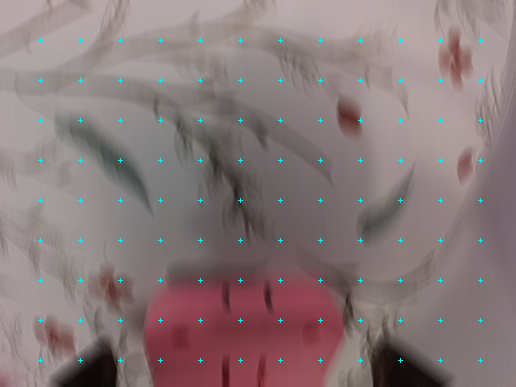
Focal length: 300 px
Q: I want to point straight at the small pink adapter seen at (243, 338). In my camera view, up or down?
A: Up
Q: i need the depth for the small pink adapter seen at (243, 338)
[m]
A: 0.084m
